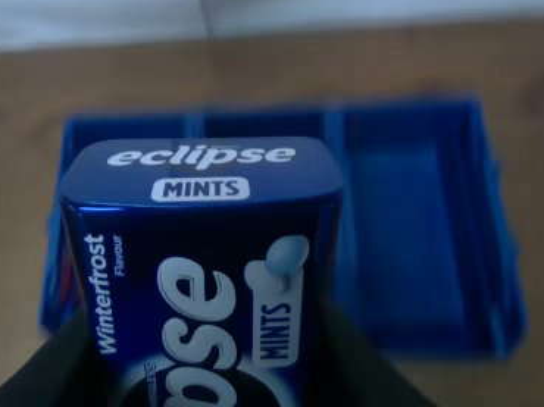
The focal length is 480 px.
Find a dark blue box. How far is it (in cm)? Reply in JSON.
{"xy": [203, 262], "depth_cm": 6.2}
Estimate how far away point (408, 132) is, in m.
0.367
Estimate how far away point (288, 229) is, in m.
0.061
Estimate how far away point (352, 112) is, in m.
0.341
